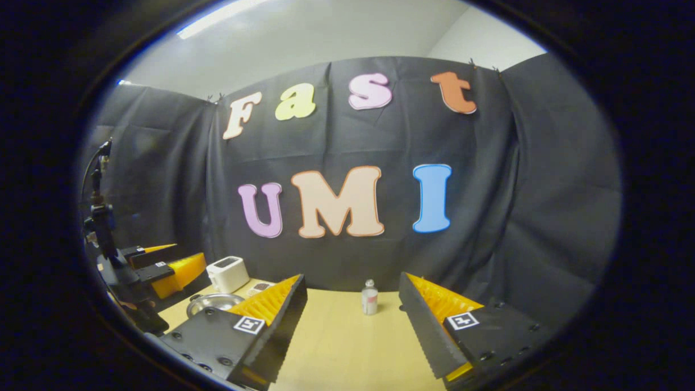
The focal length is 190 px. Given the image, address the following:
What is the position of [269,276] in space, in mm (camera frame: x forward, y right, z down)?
(825, -419, 489)

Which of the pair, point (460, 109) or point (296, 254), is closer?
point (460, 109)

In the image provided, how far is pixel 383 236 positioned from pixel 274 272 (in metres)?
0.600

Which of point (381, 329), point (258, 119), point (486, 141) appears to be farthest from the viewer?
point (258, 119)

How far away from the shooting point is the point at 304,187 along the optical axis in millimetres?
739

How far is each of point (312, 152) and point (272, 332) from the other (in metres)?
0.723

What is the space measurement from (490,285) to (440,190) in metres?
0.617

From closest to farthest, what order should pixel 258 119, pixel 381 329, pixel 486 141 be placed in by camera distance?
pixel 381 329, pixel 486 141, pixel 258 119

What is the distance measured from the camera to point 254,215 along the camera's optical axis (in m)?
0.805

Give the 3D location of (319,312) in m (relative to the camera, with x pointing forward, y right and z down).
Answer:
(0.593, -0.118, 0.541)

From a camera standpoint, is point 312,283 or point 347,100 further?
point 312,283

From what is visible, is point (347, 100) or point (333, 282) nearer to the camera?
point (347, 100)

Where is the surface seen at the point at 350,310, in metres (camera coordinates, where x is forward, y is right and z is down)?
(0.613, 0.008, 0.535)

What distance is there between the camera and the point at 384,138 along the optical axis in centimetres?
66.7

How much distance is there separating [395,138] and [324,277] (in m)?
0.756

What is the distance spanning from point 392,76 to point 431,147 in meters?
0.409

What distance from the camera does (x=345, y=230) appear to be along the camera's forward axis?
73.7cm

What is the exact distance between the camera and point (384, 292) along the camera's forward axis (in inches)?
28.95

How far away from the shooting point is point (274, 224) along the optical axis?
786 mm

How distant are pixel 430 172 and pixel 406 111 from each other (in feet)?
0.965

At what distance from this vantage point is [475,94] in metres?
0.550

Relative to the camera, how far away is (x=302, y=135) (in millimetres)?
721

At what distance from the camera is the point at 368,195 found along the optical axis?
0.702 m
